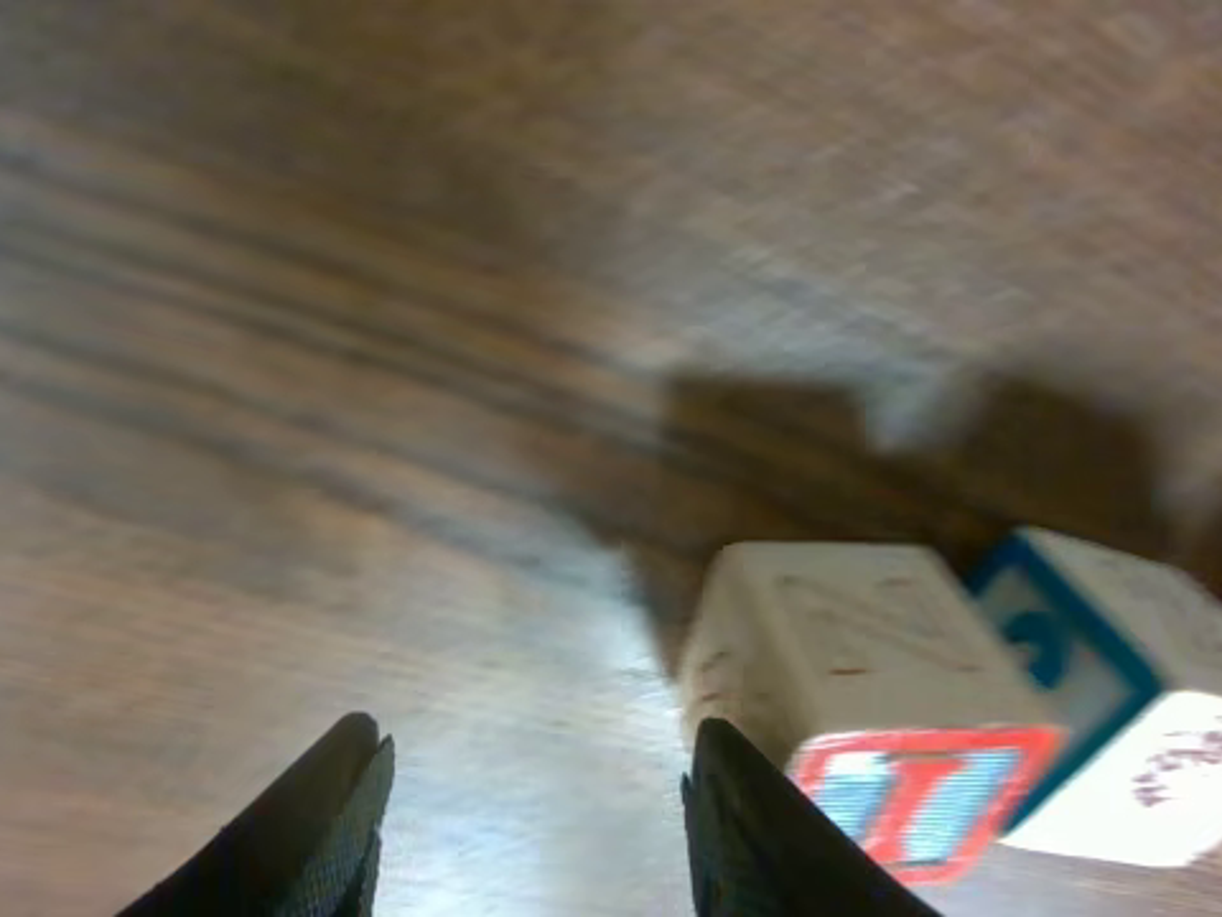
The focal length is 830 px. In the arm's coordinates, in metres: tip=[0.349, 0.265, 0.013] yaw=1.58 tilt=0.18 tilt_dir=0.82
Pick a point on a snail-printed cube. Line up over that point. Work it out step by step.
Snail-printed cube: at (849, 661)
Spot straight below the gripper: (512, 639)
Offset right in the image ~ 0.035 m
Offset up in the image ~ 0.013 m, ignoring height (the point only appears below the landing spot because of the viewpoint)
Image right, in the arm's axes = (cos(yaw), sin(yaw)) = (cos(1.58), sin(1.58)) = (-0.009, 1.000)
Image up, in the arm's axes = (-sin(yaw), cos(yaw)) = (-1.000, -0.009)
Move = offset right * image right + offset up * image up = 0.035 * (-0.009, 1.000) + 0.013 * (-1.000, -0.009) = (-0.013, 0.035) m
New position = tip + move = (0.349, 0.265) + (-0.013, 0.035) = (0.336, 0.300) m
Distance to move = sqrt((-0.013)**2 + 0.035**2) = 0.037 m
Already lined up (within 0.02 m)? 0.037 >= 0.02, so no
